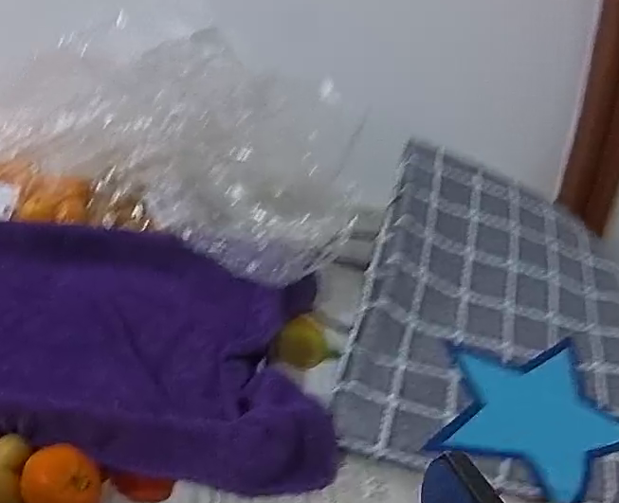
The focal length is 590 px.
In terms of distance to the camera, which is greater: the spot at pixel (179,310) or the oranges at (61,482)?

The spot at pixel (179,310)

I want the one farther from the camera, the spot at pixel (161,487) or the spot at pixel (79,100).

The spot at pixel (79,100)

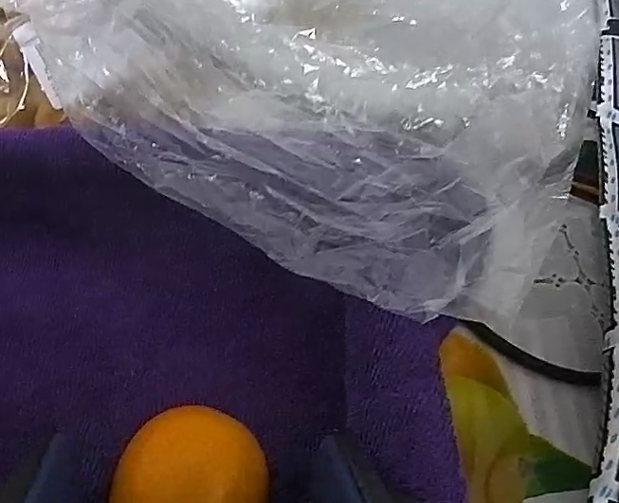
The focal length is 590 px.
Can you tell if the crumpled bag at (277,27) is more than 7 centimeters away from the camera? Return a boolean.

True

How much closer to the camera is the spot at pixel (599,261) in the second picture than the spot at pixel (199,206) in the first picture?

28.6 centimeters

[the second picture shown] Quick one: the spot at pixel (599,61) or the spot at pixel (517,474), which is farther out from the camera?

The spot at pixel (599,61)

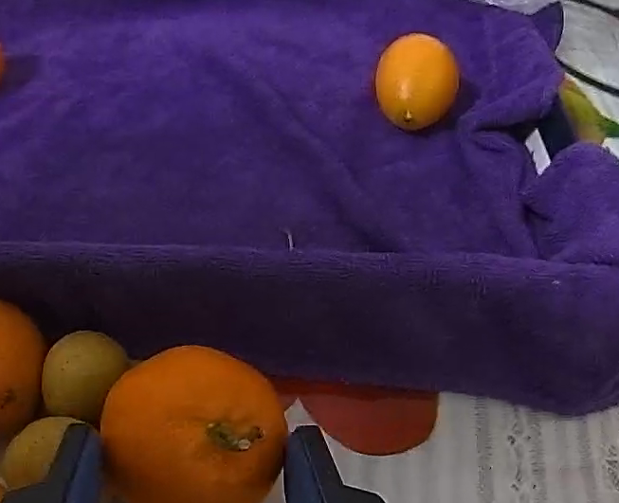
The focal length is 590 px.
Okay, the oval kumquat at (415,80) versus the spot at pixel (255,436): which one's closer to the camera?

The spot at pixel (255,436)

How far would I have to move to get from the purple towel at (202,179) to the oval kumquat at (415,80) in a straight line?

8.5 centimeters

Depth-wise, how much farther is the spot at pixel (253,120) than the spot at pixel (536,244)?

4.3 centimeters

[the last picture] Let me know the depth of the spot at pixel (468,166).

20.3 centimeters

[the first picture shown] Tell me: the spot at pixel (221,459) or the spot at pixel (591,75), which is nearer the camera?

The spot at pixel (221,459)

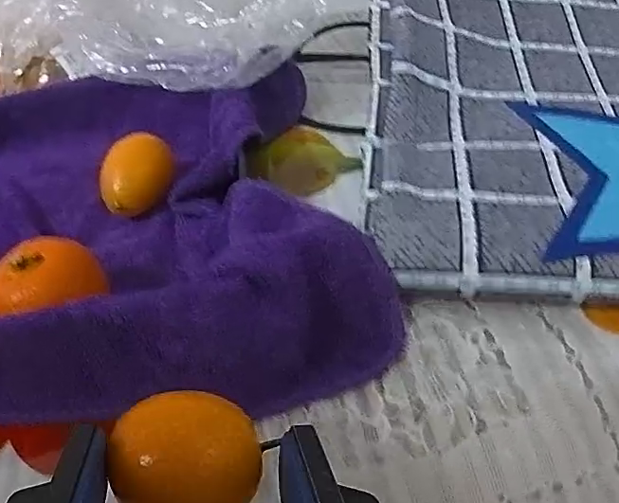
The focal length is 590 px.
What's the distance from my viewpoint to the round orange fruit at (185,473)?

10.6 centimeters

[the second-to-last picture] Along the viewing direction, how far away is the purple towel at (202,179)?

20.0 centimeters

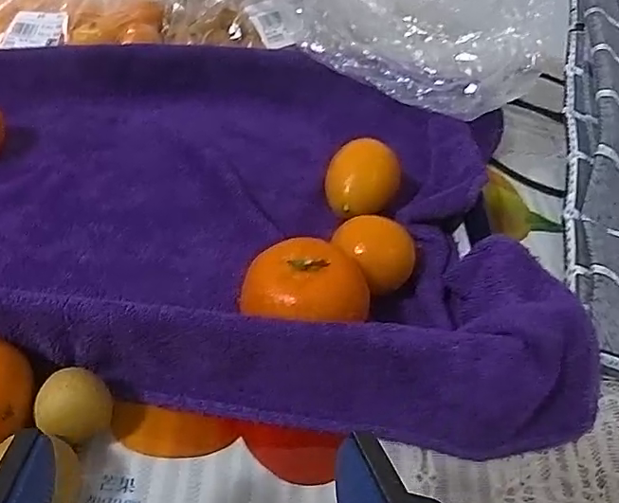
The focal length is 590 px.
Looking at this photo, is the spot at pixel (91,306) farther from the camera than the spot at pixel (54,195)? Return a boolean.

False

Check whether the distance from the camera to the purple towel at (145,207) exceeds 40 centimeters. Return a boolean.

False

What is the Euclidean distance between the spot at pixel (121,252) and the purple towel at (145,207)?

3.0 centimeters

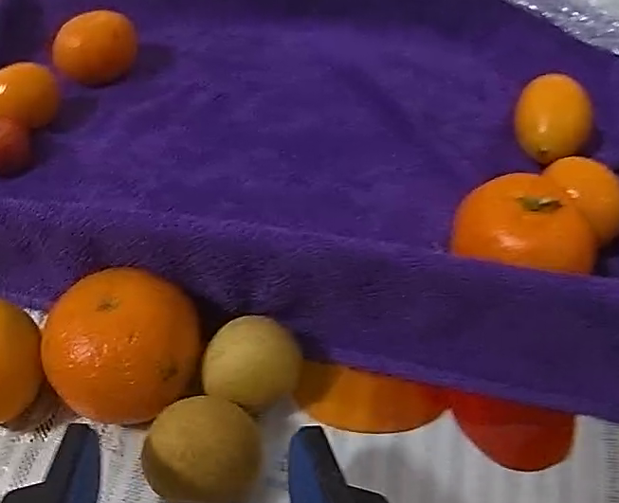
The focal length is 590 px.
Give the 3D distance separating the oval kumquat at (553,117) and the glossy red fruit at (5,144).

20.9 centimeters

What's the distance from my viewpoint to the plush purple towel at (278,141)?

22.2 centimeters

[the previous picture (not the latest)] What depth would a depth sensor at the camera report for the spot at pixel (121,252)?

23.3 centimeters

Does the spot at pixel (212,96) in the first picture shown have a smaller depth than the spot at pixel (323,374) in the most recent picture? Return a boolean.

False

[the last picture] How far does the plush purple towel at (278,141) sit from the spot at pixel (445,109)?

7.5 centimeters

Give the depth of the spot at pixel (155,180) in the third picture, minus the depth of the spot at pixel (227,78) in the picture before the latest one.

-12.1 centimeters

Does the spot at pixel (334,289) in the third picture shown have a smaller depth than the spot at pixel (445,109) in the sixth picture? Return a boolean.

True

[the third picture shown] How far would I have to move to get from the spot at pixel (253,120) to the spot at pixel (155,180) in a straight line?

4.6 centimeters

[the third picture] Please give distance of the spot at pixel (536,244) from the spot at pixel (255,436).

11.3 centimeters

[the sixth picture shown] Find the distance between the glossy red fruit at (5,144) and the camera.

19.9 centimeters

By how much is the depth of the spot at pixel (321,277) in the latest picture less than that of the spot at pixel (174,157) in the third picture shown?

6.7 centimeters

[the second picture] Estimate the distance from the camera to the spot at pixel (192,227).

15.1 centimeters

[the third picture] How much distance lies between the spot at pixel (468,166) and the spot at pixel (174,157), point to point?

10.6 centimeters

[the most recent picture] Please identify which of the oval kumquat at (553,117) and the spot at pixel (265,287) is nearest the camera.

The spot at pixel (265,287)

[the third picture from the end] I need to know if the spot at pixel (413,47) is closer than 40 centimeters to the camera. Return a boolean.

True

